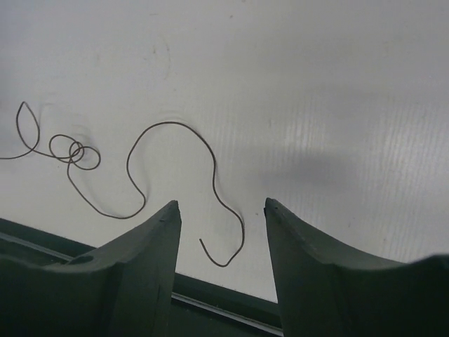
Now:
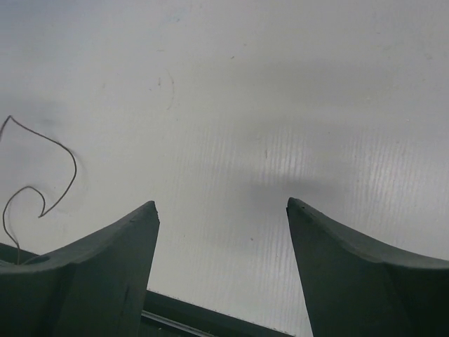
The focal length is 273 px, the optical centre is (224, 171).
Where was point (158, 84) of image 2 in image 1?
[153, 52]
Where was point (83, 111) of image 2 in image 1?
[79, 86]
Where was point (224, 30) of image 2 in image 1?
out of view
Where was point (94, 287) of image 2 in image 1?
on the gripper
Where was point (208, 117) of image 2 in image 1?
[207, 86]
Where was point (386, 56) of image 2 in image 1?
[408, 2]
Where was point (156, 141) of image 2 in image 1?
[155, 114]
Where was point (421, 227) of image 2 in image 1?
[441, 196]
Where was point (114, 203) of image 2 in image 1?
[117, 181]
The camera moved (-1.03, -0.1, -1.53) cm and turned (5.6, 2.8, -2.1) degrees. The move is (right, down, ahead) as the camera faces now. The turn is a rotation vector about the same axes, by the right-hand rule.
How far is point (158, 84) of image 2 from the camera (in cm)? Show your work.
Match in image 1: (153, 52)
Lens distortion: small
With the camera's turn undone = (153, 52) rotated by (-5.6, -2.8, 2.1) degrees = (145, 79)
Shift in x = 145 - 158 = -13 px
Pixels from centre = 145 - 224 = -79 px
Depth = (focal length * move right - pixels from centre * move ahead) / shift = (273 * (-1.03) - (-79) * (-1.53)) / (-13) = (-281.19 - 120.87) / (-13) = -402.06 / (-13) = 30.9 cm
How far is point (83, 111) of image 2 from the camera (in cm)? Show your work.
Match in image 1: (79, 86)
Lens distortion: small
With the camera's turn undone = (79, 86) rotated by (-5.6, -2.8, 2.1) degrees = (68, 107)
Shift in x = 68 - 83 = -15 px
Pixels from centre = 68 - 224 = -156 px
Depth = (focal length * move right - pixels from centre * move ahead) / shift = (273 * (-1.03) - (-156) * (-1.53)) / (-15) = (-281.19 - 238.68) / (-15) = -519.87 / (-15) = 34.7 cm
